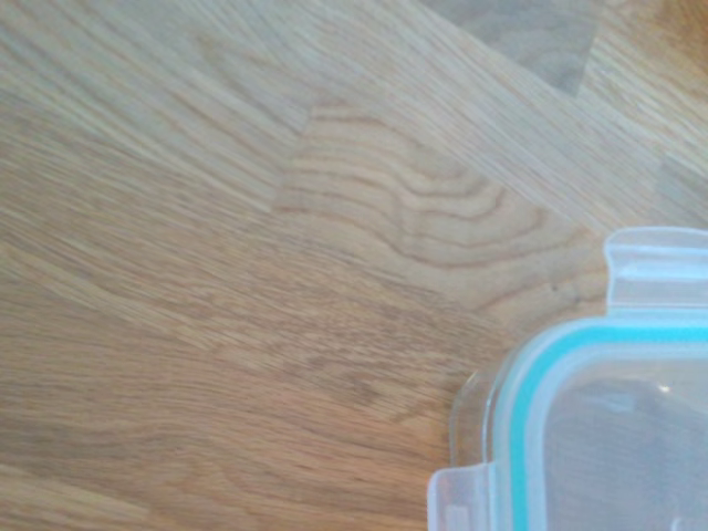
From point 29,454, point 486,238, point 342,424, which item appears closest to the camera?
point 29,454

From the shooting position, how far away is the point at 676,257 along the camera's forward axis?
0.288 m

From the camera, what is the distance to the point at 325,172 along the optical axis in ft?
0.769

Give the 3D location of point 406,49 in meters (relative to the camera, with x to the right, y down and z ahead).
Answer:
(0.016, -0.083, 0.252)

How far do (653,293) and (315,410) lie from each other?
6.06 inches

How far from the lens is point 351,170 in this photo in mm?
238

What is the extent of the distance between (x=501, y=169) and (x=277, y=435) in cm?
13.2

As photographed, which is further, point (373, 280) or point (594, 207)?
point (594, 207)

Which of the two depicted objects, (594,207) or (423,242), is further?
(594,207)

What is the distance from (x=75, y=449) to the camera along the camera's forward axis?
0.197 meters

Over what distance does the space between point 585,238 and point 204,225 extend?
15.3cm

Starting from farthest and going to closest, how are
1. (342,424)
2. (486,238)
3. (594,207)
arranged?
(594,207) → (486,238) → (342,424)

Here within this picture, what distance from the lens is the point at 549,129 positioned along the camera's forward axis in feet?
0.894

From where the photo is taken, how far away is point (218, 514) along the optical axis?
0.209 meters

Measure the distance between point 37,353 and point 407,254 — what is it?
125 millimetres

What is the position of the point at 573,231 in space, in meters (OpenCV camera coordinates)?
(0.086, -0.015, 0.271)

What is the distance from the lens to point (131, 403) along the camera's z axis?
0.204 metres

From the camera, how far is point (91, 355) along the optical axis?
0.660 feet

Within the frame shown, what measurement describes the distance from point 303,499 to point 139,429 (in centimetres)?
5.7

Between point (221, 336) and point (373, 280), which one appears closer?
point (221, 336)

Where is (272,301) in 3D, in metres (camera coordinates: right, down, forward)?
(-0.030, 0.011, 0.222)

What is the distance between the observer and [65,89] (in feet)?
0.675

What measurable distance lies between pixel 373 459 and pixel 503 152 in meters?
0.128
